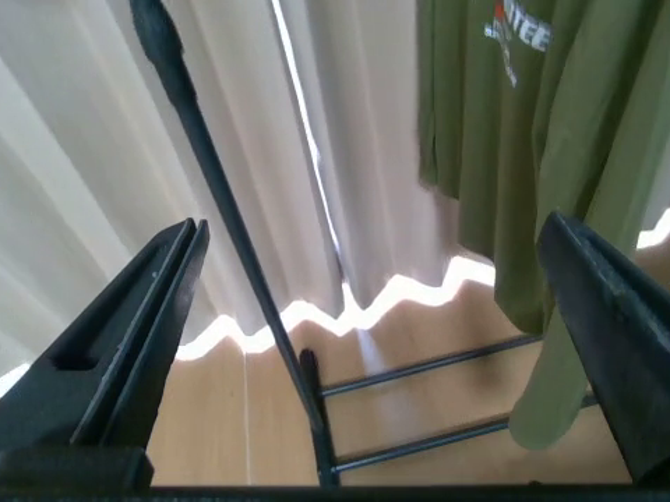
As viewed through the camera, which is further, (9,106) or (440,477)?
(440,477)

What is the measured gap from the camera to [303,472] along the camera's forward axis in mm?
861

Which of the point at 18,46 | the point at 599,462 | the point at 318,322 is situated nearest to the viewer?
the point at 18,46

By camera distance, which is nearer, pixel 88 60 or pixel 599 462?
pixel 88 60

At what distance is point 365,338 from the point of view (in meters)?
1.03

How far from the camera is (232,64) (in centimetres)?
62.7

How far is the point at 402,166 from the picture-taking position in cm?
80.1

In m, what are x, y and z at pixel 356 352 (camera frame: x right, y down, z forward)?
(0.049, 0.225, 1.018)

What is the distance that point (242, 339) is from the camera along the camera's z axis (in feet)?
3.51

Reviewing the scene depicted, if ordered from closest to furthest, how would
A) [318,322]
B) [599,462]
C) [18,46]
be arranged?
[18,46]
[599,462]
[318,322]

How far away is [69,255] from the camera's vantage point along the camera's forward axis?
2.641ft

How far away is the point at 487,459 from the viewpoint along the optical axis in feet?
2.74

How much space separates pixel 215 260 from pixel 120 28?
433mm

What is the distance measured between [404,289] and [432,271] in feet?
0.27

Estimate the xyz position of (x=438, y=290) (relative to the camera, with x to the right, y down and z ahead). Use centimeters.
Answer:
(24.1, 9.1, 105.5)

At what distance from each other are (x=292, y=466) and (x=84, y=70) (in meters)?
0.75

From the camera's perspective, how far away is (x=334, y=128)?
725mm

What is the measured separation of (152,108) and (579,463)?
920 mm

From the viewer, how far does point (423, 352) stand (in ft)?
3.25

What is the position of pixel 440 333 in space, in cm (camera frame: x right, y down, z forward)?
(23.5, 18.4, 101.2)

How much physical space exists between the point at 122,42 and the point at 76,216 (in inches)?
11.98

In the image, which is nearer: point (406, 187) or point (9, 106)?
point (9, 106)

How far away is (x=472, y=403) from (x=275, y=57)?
0.73 m
